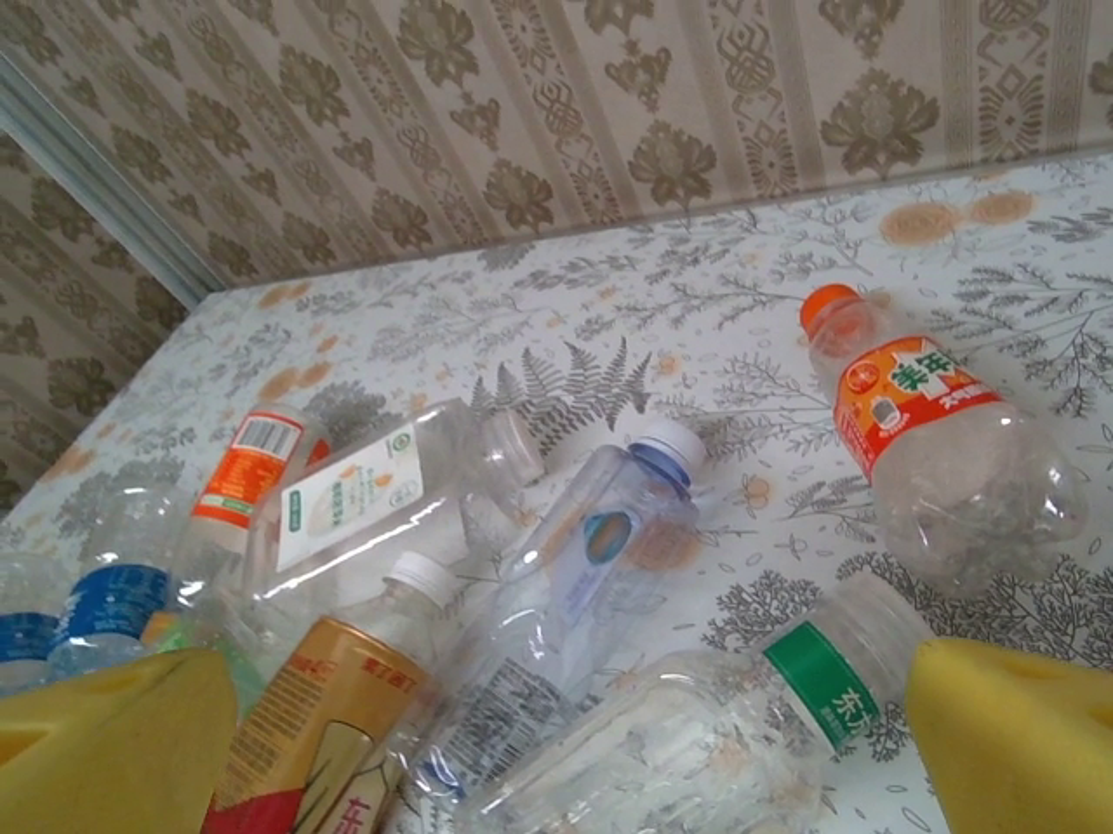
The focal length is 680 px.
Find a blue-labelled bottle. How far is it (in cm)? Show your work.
Position in the image: (122, 589)
Edges: (82, 572), (168, 601)
Span in the image = √((168 - 82)² + (601 - 572)²) = 91 px
Physical span ≈ 5.4 cm
Distance from the camera = focal length · physical span / span in the image = 680 · 5.4 / 91 = 40.4 cm
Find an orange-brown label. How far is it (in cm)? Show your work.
Position in the image: (906, 383)
Edges: (840, 431), (955, 363)
Span in the image = √((955 - 840)² + (431 - 363)²) = 134 px
Physical span ≈ 4.9 cm
Distance from the camera = focal length · physical span / span in the image = 680 · 4.9 / 134 = 24.9 cm
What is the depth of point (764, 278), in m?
0.414
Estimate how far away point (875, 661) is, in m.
0.208
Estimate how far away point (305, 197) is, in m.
0.682
